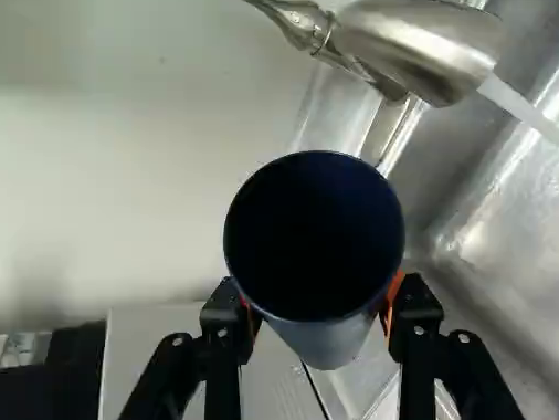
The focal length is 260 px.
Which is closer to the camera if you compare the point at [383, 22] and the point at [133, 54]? point at [383, 22]
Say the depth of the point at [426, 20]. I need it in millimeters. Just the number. 132
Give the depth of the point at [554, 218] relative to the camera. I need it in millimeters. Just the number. 341
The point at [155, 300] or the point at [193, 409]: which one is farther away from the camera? point at [155, 300]
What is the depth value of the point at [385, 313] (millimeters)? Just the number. 148
